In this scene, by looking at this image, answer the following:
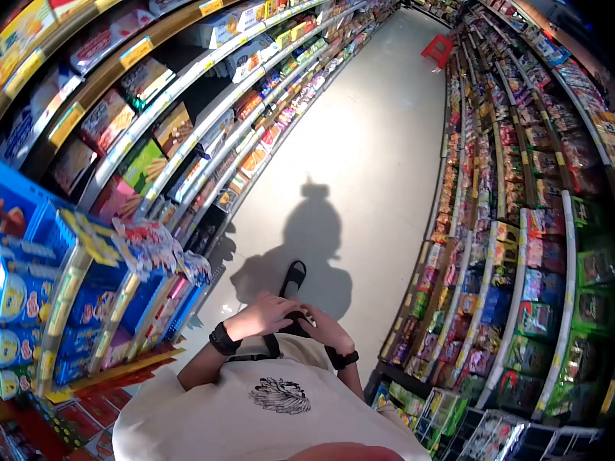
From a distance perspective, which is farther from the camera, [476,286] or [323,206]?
[323,206]

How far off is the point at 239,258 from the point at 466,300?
1.38m

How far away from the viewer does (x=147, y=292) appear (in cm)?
62.1

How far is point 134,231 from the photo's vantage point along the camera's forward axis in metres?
0.49

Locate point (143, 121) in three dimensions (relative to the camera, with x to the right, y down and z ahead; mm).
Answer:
(-422, -295, 462)

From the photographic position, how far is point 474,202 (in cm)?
133.1

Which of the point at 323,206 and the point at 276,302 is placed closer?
the point at 276,302

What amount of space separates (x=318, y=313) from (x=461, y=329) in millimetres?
912

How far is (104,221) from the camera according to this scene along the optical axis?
1.636 ft

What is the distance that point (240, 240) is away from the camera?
1.50m

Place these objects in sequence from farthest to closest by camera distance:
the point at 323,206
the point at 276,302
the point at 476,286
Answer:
1. the point at 323,206
2. the point at 476,286
3. the point at 276,302

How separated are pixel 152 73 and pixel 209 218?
3.221ft

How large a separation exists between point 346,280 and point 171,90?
1426 millimetres

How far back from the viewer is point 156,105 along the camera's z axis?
47.5 centimetres

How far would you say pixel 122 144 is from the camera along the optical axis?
1.417 ft

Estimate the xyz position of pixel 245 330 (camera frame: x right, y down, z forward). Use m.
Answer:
(-0.117, 0.191, 0.412)

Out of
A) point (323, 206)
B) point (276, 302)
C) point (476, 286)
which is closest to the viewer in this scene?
point (276, 302)

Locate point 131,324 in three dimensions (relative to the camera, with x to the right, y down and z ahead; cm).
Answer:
(-57.8, 30.4, 57.4)

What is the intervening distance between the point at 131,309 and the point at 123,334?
0.11 metres

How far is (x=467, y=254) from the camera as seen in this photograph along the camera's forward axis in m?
1.17

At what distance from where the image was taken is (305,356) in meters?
0.52

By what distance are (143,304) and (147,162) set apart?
455 millimetres
